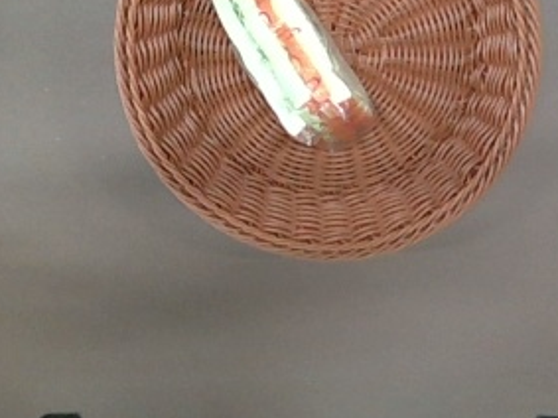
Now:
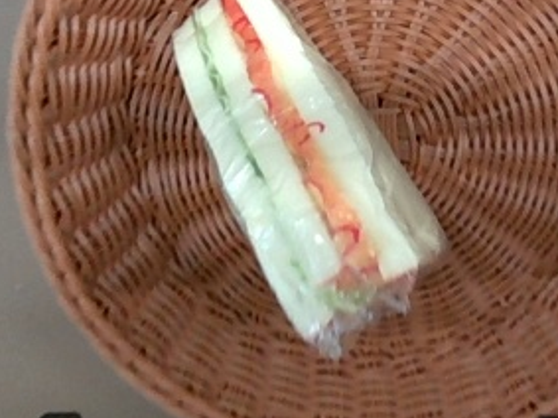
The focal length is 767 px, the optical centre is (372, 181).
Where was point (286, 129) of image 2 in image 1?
[279, 32]
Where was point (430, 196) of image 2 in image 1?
[366, 86]
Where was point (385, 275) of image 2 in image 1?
[334, 102]
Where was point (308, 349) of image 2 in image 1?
[291, 191]
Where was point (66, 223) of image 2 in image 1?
[145, 101]
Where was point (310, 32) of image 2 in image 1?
out of view
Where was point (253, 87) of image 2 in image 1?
[260, 11]
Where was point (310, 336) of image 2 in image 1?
[295, 135]
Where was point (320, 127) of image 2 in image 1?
[298, 30]
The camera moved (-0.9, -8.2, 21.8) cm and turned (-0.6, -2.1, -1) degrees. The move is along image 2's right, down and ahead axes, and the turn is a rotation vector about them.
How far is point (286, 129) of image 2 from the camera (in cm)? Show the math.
Match in image 1: (279, 32)
Lens distortion: small
With the camera's turn undone = (279, 32) rotated by (0.6, 2.1, 1) degrees = (310, 23)
Shift in y = 23 − 129 = -106 px
Pixels from centre = 23 − 181 = -158 px
Depth = (focal length × move down − pixels from centre × move ahead) / shift = (767 × (-8.2) − (-158) × 21.8) / (-106) = (-6289.4 − (-3444.4)) / (-106) = -2845 / (-106) = 26.8 cm
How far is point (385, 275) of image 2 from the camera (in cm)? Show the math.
Match in image 1: (334, 102)
Lens distortion: small
With the camera's turn undone = (334, 102) rotated by (0.6, 2.1, 1) degrees = (364, 94)
Shift in y = 94 − 275 = -181 px
Pixels from centre = 94 − 181 = -87 px
Depth = (focal length × move down − pixels from centre × move ahead) / shift = (767 × (-8.2) − (-87) × 21.8) / (-181) = (-6289.4 − (-1896.6)) / (-181) = -4392.8 / (-181) = 24.3 cm
